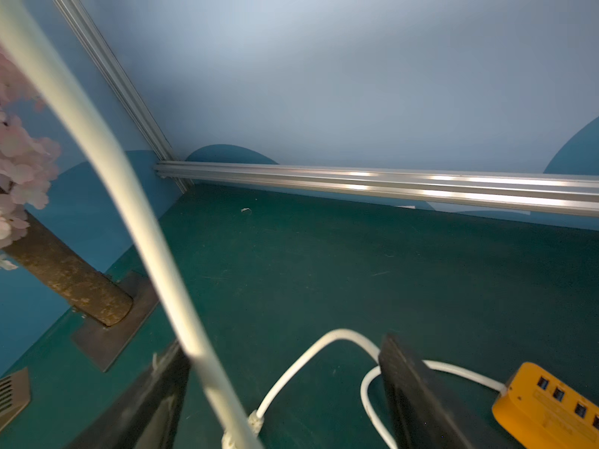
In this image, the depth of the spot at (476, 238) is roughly 384 millimetres.
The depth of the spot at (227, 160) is 617 millimetres.
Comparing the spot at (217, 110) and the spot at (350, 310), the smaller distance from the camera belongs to the spot at (350, 310).
